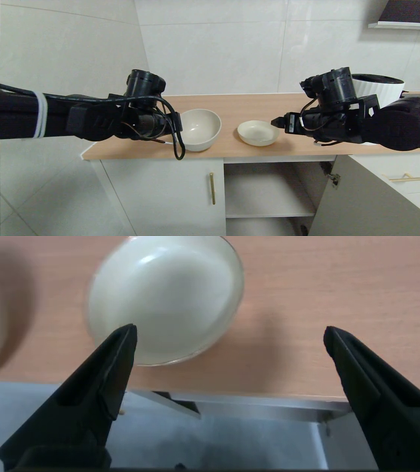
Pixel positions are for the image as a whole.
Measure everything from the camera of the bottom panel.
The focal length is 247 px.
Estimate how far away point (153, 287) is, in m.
0.253
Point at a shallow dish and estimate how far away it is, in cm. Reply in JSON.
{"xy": [166, 294], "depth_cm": 25.0}
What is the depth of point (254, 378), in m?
0.208
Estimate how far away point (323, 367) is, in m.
0.199
